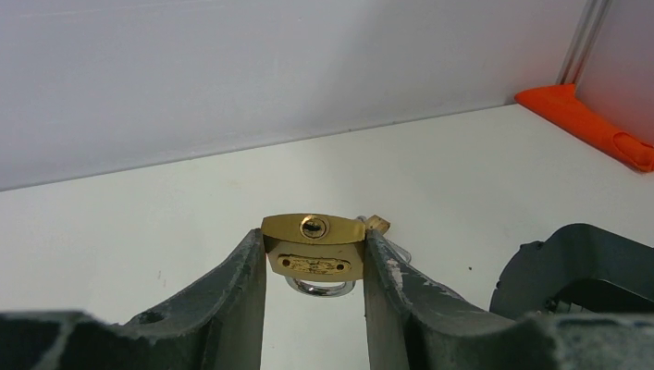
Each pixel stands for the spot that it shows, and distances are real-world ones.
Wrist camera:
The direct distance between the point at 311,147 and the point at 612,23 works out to 62.0 cm.
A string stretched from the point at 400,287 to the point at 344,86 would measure 65.4 cm.
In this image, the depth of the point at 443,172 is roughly 64.0 cm.
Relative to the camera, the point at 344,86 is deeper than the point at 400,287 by 62.3 cm.
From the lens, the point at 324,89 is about 70.5 cm away.
